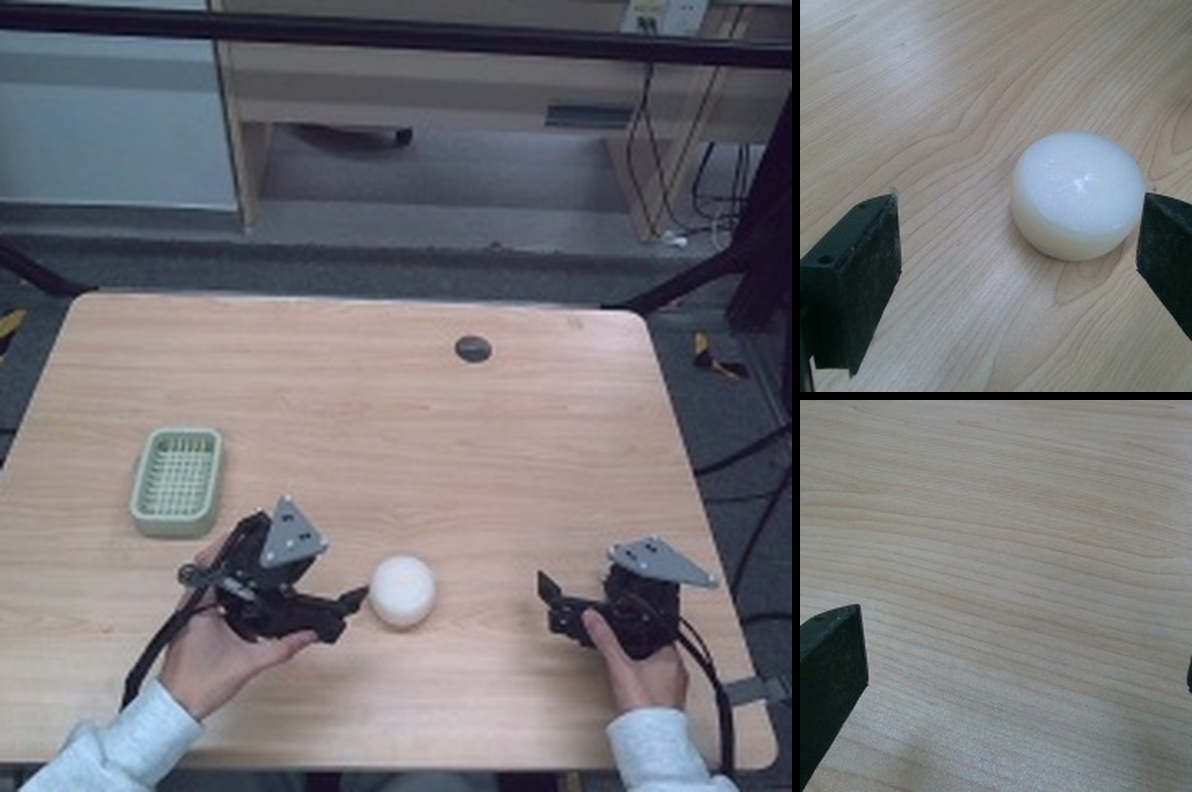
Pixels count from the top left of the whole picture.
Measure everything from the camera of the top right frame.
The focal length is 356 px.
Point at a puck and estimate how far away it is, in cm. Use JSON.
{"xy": [1076, 195], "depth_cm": 16.3}
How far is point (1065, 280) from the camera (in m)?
0.18
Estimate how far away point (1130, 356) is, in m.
0.16
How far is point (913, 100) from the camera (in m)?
0.25
